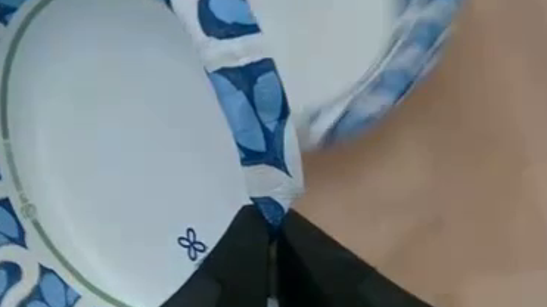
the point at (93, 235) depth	6.1 inches.
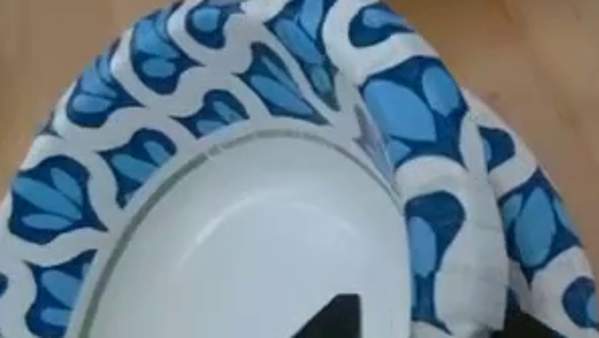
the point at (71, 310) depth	8.2 inches.
